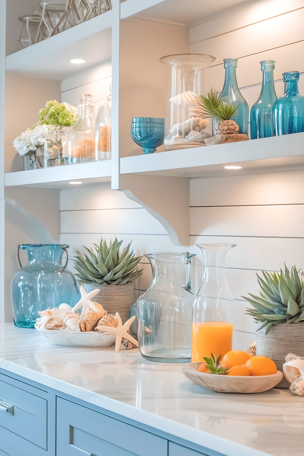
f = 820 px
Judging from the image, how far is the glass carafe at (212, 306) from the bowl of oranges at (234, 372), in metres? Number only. 0.3
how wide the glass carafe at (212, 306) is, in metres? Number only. 0.1
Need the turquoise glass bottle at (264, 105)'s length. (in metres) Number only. 0.2
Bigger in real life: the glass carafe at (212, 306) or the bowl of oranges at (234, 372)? glass carafe
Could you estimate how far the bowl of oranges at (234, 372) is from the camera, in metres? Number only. 2.0
